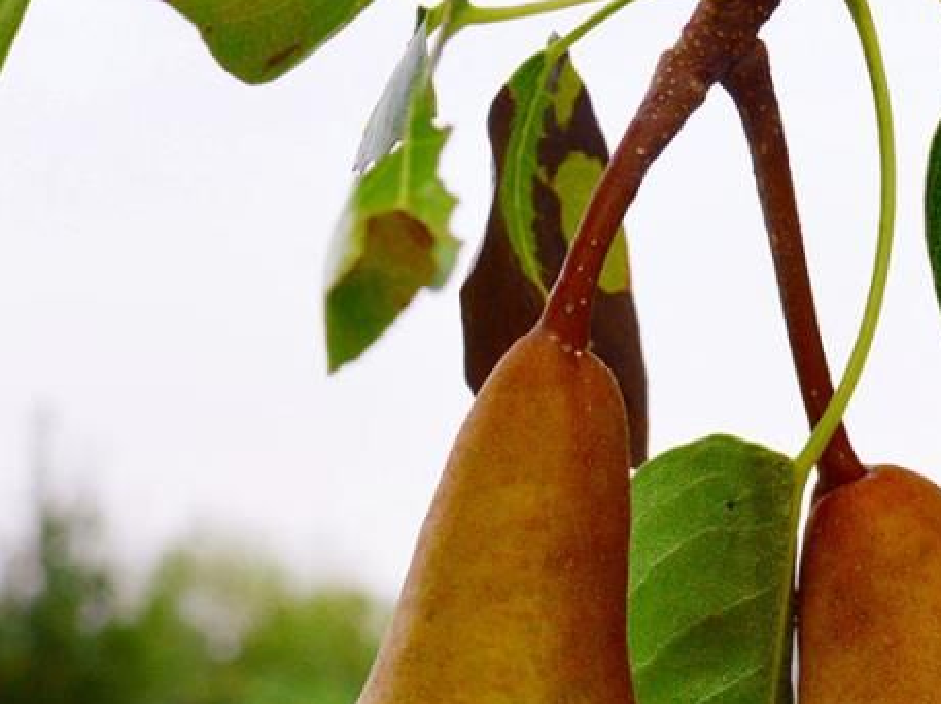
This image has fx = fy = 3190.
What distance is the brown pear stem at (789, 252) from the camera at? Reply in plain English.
Depth: 0.398 meters.
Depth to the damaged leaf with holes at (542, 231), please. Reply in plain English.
0.442 meters from the camera.
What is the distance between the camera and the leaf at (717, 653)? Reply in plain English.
0.427 meters or so.
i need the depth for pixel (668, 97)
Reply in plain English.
Looks like 0.374 meters.
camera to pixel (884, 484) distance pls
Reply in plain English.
About 0.405 meters from the camera.
